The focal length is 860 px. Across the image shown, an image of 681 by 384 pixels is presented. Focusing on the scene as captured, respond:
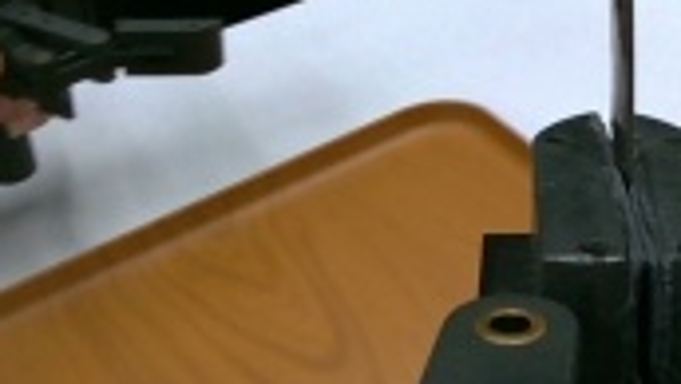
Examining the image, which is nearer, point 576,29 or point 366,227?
point 366,227

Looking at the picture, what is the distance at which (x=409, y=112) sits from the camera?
43.0 centimetres

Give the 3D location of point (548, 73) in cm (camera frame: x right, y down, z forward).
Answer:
(11.2, -6.4, 45.2)

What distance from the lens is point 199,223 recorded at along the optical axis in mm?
417

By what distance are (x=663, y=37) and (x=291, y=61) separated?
0.723 ft

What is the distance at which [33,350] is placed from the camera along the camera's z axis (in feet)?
1.251

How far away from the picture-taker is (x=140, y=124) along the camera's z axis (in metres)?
0.511

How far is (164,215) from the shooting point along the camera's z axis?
41.4 cm

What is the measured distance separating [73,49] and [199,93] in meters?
0.164

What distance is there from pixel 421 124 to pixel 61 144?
20.5 centimetres

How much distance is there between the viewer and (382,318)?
340mm

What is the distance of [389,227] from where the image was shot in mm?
381

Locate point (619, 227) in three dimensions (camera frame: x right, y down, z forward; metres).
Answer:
(0.027, 0.004, 0.080)

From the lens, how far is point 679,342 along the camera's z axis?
7.5cm

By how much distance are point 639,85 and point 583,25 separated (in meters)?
0.073

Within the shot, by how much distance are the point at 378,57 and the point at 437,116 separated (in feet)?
0.307

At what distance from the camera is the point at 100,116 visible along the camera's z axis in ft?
1.730

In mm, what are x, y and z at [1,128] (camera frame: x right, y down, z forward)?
(-148, -30, 431)

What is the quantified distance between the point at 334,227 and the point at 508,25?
0.188 metres
